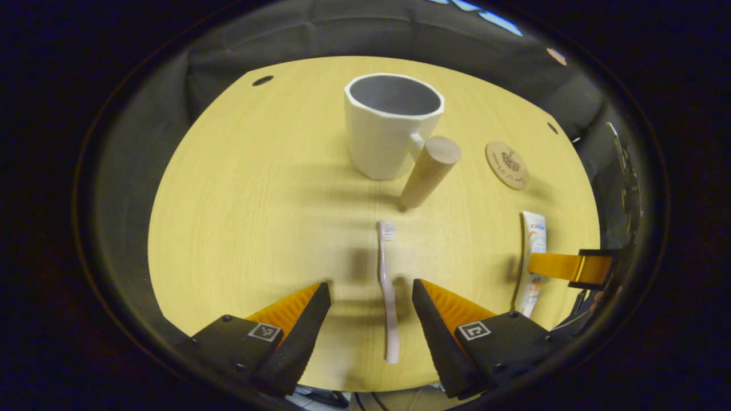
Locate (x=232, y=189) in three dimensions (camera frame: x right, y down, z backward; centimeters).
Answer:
(-17.8, -2.6, -19.3)

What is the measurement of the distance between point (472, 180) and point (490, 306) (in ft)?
0.625

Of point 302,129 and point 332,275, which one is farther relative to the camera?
point 302,129

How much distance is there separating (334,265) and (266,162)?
172 millimetres

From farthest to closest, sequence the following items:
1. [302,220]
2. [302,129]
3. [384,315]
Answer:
[302,129] > [302,220] > [384,315]

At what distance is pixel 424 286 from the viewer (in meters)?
0.126

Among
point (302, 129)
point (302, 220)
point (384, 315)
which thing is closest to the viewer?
point (384, 315)

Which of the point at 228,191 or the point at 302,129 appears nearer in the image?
the point at 228,191

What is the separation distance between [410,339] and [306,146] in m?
0.292

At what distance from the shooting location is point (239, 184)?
7.75 inches

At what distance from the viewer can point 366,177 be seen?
0.671 ft

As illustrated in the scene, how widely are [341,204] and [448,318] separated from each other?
15.6 centimetres

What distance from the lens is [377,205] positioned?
0.633 feet

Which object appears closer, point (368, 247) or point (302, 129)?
point (368, 247)

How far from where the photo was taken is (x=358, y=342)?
13.4 cm

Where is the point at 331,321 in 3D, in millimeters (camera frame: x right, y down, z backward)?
(-34, 128, -143)

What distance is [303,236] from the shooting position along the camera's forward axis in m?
0.176

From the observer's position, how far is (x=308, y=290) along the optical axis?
125 millimetres

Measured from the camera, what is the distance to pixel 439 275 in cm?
16.7

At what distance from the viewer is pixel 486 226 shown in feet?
0.624

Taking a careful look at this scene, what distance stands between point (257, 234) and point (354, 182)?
0.129 m

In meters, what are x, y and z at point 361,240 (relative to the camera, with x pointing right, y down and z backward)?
(-0.005, 0.038, -0.178)

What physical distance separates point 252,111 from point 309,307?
14.74 inches
